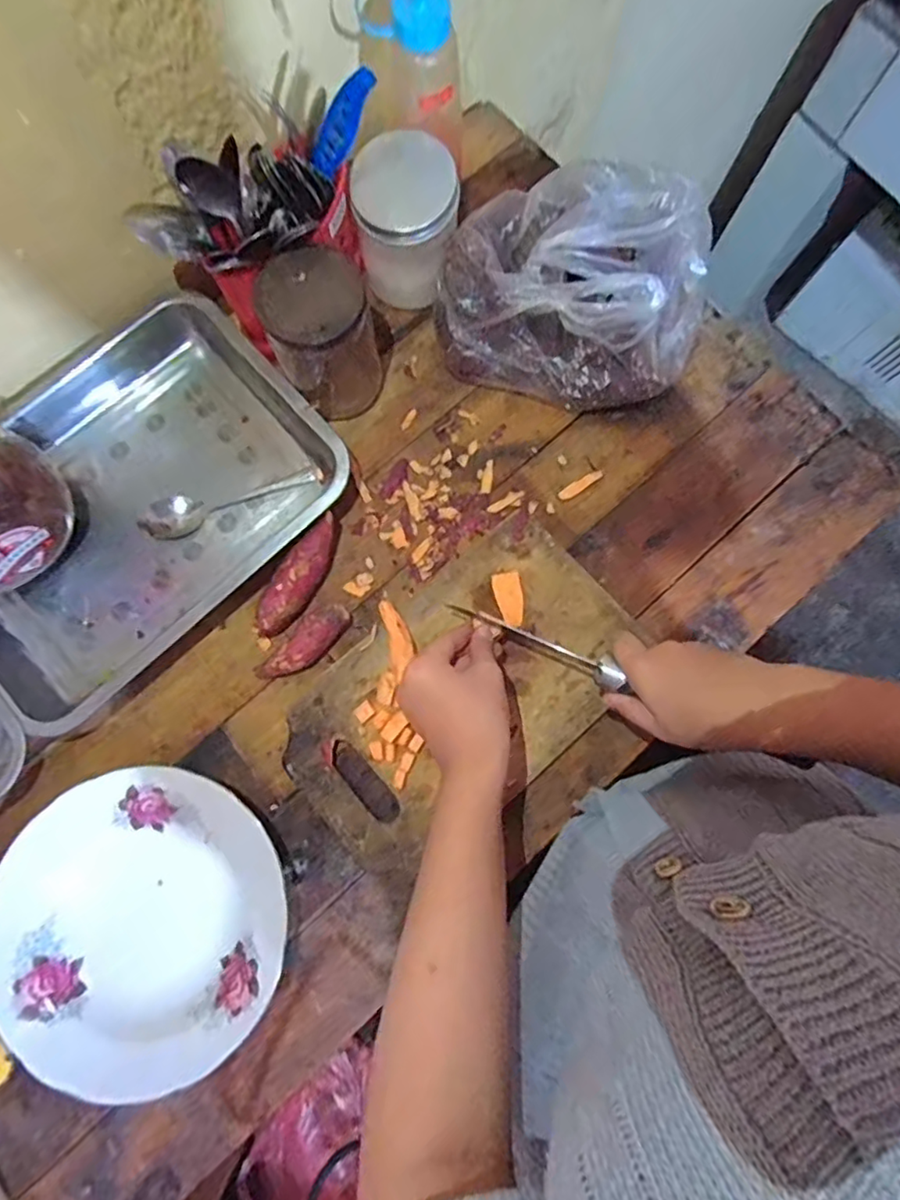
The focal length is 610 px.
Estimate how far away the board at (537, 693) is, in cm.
50.8
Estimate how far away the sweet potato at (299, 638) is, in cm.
51.5
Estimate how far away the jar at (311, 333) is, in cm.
50.7
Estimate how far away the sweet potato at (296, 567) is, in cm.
52.0
